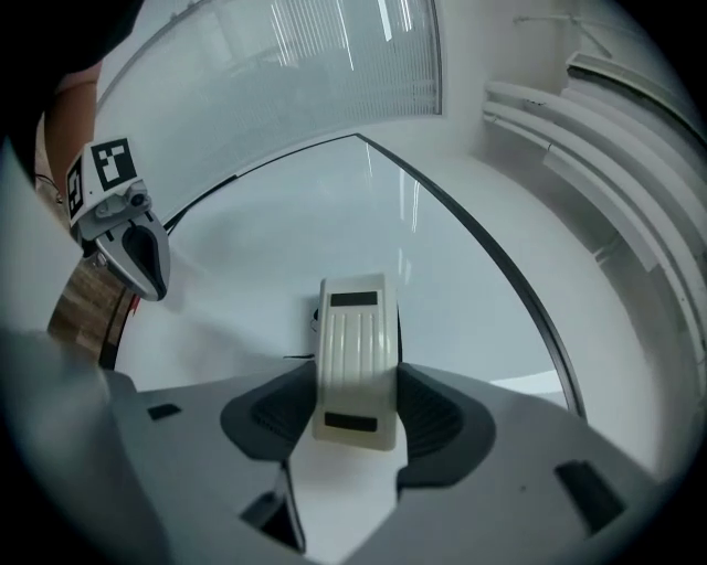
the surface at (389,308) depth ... 9.9 cm
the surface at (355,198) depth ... 26.3 cm
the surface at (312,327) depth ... 15.3 cm
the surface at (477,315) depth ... 12.8 cm
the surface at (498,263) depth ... 15.0 cm
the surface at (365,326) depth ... 9.8 cm
